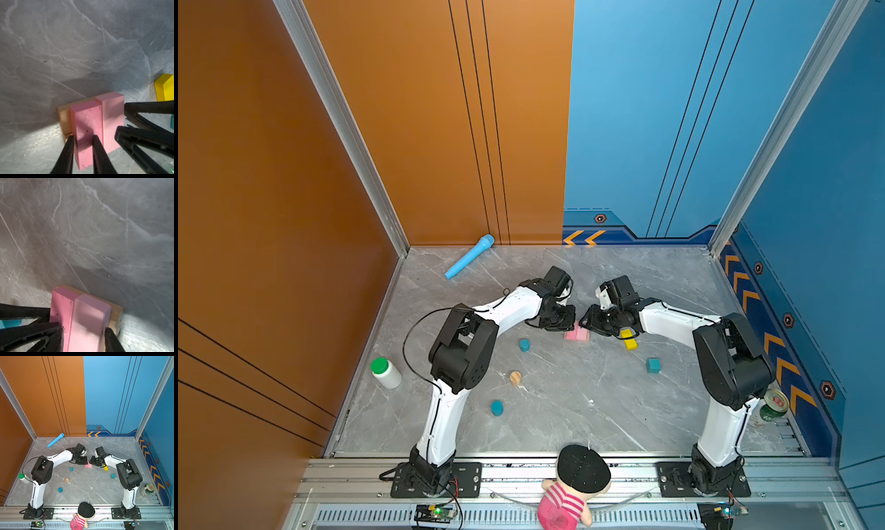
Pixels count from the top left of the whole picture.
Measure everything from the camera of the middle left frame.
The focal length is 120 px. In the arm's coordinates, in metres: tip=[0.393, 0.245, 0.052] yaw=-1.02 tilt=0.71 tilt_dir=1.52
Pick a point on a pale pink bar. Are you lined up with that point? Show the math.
Pale pink bar: at (89, 316)
Where the gripper would land if it went straight down: (87, 329)
Offset right in the picture ~ 0.001 m
Offset up in the picture ~ 0.012 m
Picture right, in the arm's axes = (cos(yaw), sin(yaw)) = (cos(-1.02), sin(-1.02)) = (0.523, -0.852)
Picture up, in the arm's axes = (-sin(yaw), cos(yaw)) = (0.852, 0.523)
Move = offset right * picture right + offset up * picture up = 0.001 * (0.523, -0.852) + 0.012 * (0.852, 0.523) = (0.011, 0.005) m
New position = tip + move = (0.393, 0.245) + (0.011, 0.005) = (0.404, 0.250) m
Distance to move = sqrt(0.011**2 + 0.005**2) = 0.012 m
Lined up (within 0.02 m)? 0.012 < 0.02, so yes
